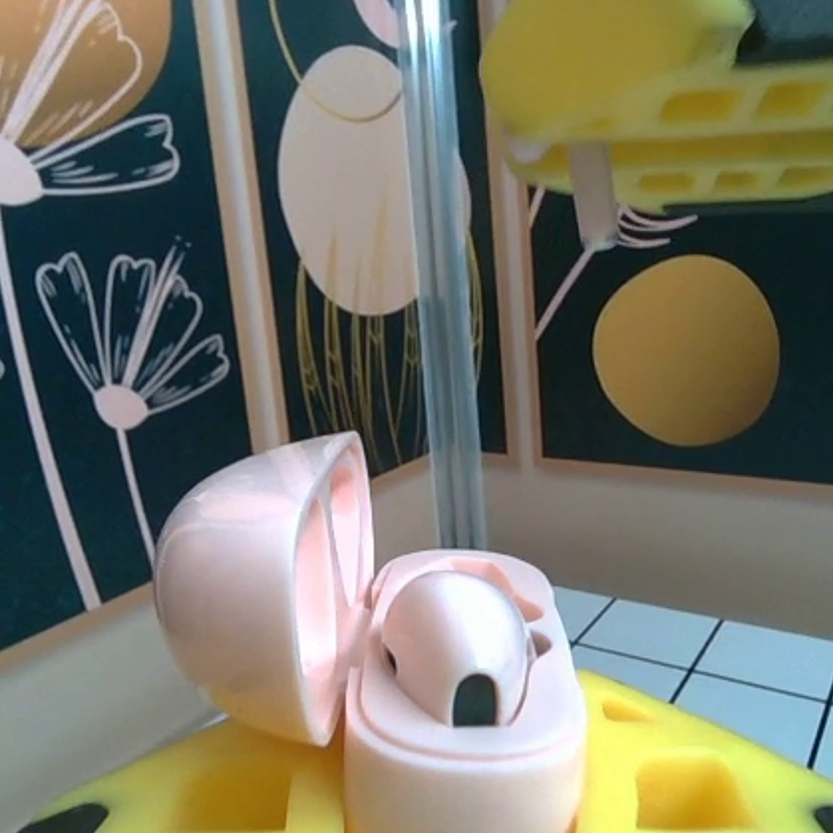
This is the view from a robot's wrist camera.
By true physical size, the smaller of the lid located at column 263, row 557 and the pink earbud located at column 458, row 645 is the pink earbud.
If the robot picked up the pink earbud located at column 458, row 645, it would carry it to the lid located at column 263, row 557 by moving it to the left in the frame.
